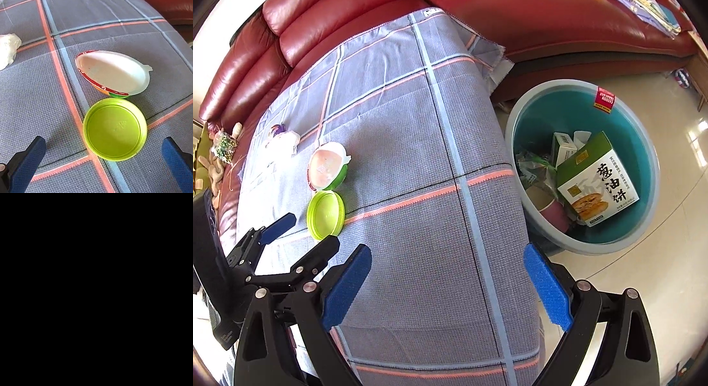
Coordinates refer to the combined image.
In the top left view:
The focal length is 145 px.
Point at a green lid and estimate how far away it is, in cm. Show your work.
Location: (115, 129)
Edge pixels: (85, 113), (143, 145)
Size in the image = √((143 - 85)² + (145 - 113)²) = 66 px
Real size ≈ 5.7 cm
Distance from the camera = focal length × real size / size in the image = 145 × 5.7 / 66 = 12.5 cm
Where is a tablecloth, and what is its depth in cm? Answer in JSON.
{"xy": [13, 110], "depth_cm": 12.3}
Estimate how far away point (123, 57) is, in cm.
14.3
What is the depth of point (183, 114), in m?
0.14
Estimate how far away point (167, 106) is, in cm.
14.7
